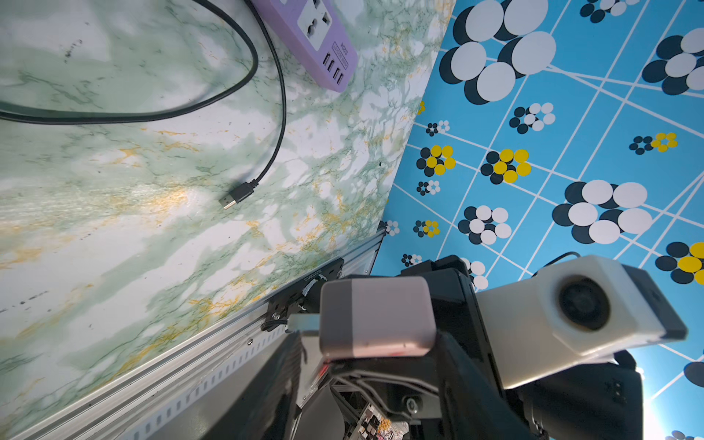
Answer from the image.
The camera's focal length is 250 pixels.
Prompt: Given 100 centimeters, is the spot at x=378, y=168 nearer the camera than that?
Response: yes

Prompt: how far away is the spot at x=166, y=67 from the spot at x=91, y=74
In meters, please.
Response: 0.040 meters

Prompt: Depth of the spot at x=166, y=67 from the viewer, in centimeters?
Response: 17.6 centimeters

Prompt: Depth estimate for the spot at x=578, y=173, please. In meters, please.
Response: 0.526 meters

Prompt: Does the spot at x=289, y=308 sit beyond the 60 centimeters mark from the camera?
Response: no

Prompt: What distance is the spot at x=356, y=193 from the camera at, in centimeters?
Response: 50.6 centimeters

